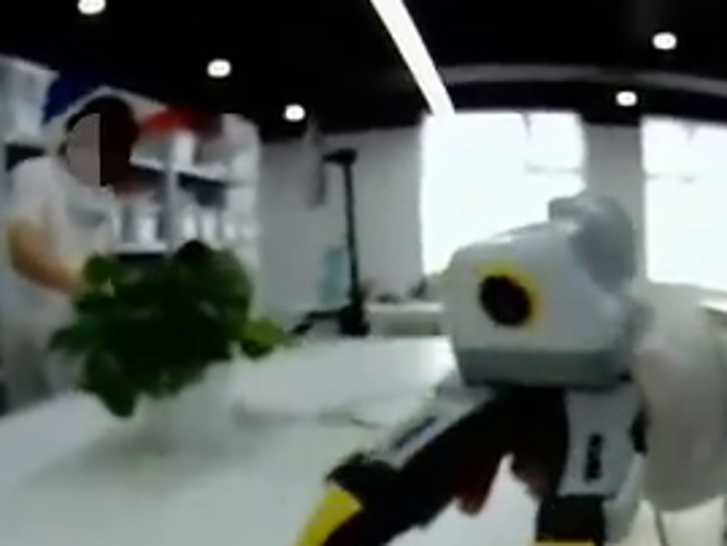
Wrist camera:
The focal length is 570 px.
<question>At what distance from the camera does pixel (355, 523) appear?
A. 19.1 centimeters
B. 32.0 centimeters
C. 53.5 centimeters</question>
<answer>A</answer>
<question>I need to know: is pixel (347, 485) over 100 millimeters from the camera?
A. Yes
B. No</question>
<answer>A</answer>
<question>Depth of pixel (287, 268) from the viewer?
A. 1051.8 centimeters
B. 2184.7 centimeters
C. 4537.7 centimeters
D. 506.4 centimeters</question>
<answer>D</answer>
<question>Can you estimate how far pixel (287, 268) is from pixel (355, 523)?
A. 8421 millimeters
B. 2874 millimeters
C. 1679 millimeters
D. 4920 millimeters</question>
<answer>D</answer>
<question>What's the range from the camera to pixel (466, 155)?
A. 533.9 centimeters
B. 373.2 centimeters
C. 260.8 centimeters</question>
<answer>A</answer>
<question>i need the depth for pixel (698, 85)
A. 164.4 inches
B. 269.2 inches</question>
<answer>A</answer>
